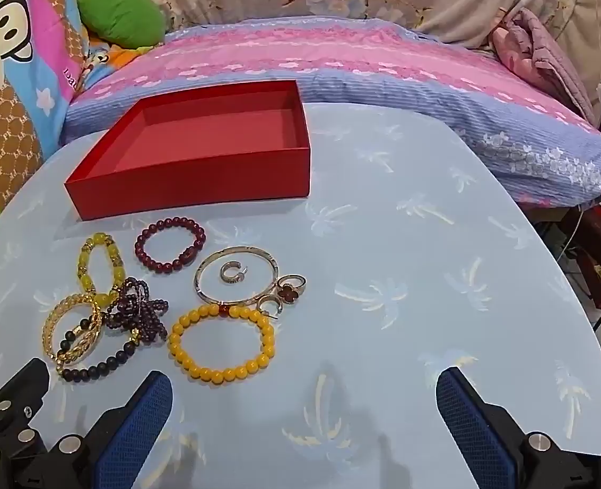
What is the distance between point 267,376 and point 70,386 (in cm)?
14.2

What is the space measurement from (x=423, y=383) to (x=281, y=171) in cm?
20.2

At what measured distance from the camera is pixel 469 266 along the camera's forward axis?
24.4 centimetres

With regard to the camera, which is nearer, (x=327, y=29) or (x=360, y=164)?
(x=360, y=164)

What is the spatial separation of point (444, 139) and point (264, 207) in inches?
11.38

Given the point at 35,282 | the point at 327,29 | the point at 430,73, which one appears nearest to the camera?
the point at 35,282

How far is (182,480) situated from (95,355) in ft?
0.35

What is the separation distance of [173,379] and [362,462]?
122mm

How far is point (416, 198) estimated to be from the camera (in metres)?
0.31

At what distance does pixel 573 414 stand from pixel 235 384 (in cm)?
23.5

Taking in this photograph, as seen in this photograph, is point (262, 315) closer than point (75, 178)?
Yes

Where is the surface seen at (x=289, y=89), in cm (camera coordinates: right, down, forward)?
(-1.6, -22.5, 43.9)

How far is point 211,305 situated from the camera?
215 millimetres

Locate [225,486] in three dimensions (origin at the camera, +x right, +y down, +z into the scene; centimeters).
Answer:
(-4.0, 12.5, 13.5)

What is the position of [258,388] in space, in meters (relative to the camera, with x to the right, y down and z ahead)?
(-0.025, 0.083, 0.177)

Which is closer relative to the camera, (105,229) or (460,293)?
(460,293)

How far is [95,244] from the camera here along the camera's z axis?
0.27 meters

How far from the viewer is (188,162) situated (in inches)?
10.36

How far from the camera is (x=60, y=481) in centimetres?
4.4

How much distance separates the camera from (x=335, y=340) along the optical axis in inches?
7.88

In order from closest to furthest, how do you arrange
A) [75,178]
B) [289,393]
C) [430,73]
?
[289,393]
[75,178]
[430,73]

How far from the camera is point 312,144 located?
1.262ft

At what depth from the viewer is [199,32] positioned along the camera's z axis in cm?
96.9
